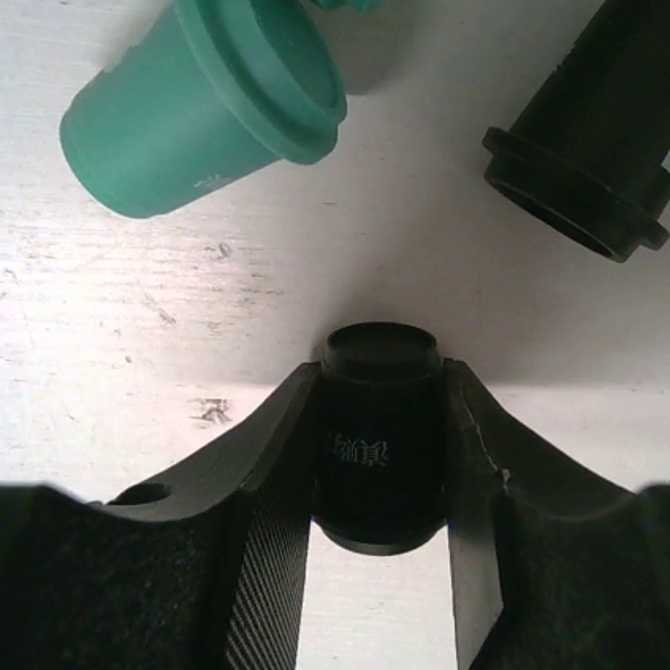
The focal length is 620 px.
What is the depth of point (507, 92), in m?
0.12
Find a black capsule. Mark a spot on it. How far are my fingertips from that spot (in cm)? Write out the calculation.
Where the fingertips would meet: at (359, 381), depth ≈ 14.9 cm
Black capsule: at (379, 437), depth ≈ 12.8 cm
Ahead = object depth - fingertip depth = 12.8 - 14.9 = -2.1 cm
Right of the fingertips ≈ 0.5 cm
Down from the fingertips ≈ 0.9 cm
Straight-line distance = √(ahead² + right² + down²) = √((-2.1)² + 0.5² + 0.9²) = 2.3 cm
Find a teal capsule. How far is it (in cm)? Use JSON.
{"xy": [201, 84], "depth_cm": 9.2}
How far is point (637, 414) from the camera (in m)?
0.16
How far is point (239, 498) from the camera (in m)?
0.07
